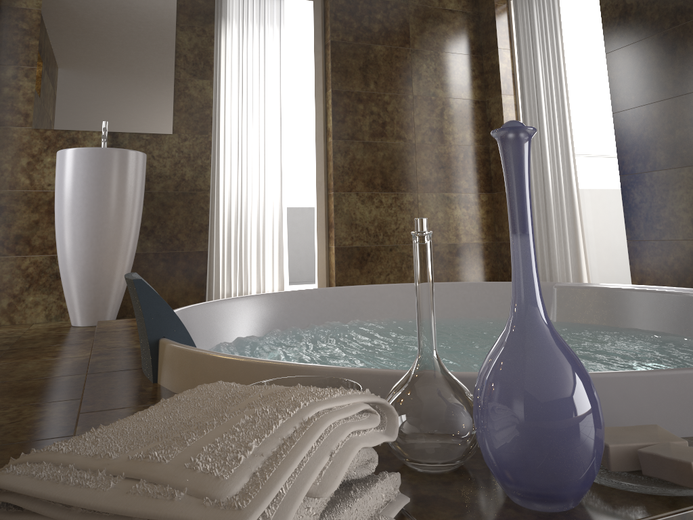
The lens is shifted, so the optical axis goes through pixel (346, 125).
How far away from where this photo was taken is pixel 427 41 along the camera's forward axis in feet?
14.5

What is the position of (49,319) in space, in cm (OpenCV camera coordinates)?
(-162, 106, 319)

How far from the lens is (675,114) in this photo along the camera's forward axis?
297 centimetres

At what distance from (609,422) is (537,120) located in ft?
10.7

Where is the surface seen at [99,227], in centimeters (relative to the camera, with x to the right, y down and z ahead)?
(-126, 52, 297)

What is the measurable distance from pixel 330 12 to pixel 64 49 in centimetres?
174

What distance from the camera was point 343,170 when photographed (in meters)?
3.98

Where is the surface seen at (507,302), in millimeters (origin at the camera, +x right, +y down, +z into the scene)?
(659, 724, 2387)

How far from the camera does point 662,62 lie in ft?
10.0

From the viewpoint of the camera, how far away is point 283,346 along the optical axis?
5.91ft

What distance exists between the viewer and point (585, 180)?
4.17 metres

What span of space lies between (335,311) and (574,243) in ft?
5.99

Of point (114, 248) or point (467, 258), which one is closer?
point (114, 248)

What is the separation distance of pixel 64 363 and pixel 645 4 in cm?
321

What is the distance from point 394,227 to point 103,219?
1900mm

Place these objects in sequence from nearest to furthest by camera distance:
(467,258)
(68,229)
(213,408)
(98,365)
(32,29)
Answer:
(213,408)
(98,365)
(68,229)
(32,29)
(467,258)

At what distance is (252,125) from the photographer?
3.78m

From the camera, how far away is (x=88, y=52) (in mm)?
3513

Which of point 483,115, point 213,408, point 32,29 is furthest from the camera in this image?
point 483,115

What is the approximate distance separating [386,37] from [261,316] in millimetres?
2637

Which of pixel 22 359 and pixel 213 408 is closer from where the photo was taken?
pixel 213 408

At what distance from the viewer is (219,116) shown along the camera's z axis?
12.1 feet

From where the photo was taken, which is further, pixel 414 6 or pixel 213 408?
pixel 414 6
